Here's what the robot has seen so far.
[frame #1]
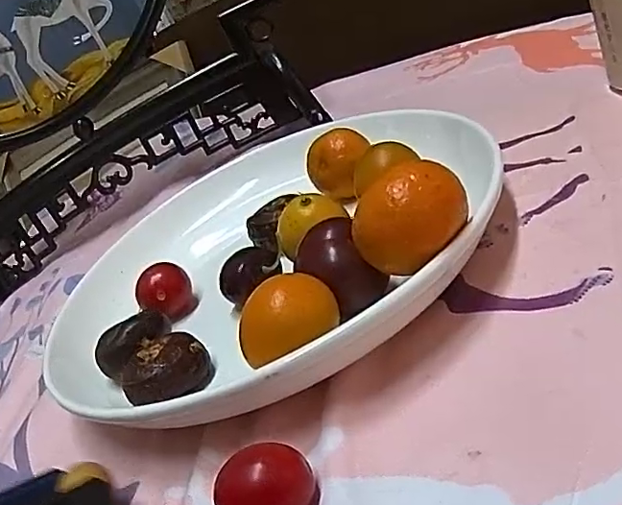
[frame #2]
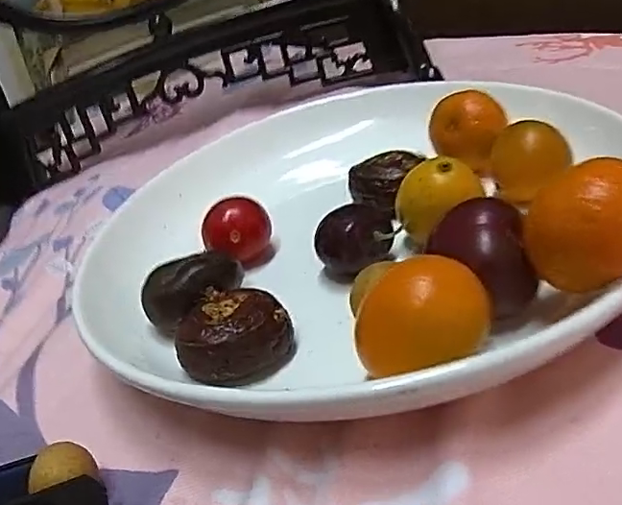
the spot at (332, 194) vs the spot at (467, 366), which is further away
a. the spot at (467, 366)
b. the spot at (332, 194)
b
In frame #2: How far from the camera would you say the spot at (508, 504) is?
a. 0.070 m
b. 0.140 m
b
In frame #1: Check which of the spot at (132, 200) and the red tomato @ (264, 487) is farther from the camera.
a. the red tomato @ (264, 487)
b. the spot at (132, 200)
b
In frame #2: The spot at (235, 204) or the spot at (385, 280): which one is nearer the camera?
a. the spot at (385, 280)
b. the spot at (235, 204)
a
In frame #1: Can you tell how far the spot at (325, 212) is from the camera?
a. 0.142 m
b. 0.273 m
b
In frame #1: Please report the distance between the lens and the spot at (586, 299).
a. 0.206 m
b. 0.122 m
a
